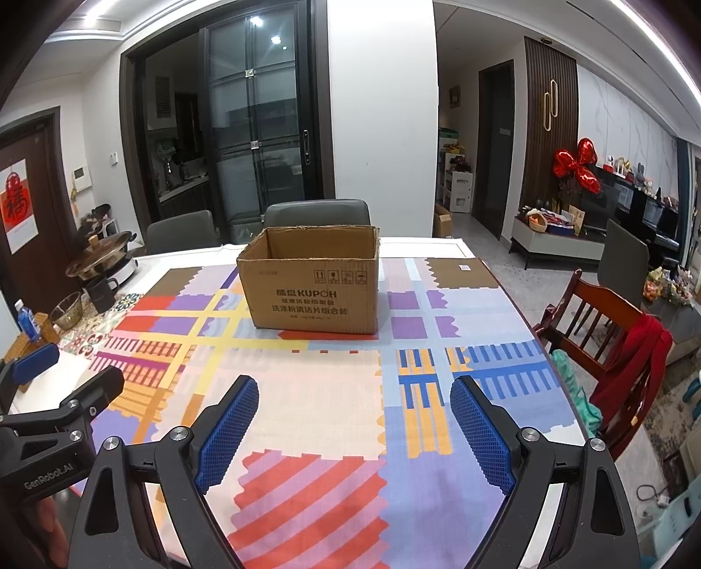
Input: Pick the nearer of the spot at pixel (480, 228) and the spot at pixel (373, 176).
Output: spot at pixel (373, 176)
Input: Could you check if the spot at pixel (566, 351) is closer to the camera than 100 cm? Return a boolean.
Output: True
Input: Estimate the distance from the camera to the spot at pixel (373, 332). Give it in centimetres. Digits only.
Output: 48.1
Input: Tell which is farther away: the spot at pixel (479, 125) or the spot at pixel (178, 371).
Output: spot at pixel (479, 125)
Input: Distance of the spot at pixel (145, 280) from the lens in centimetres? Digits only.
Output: 71.9
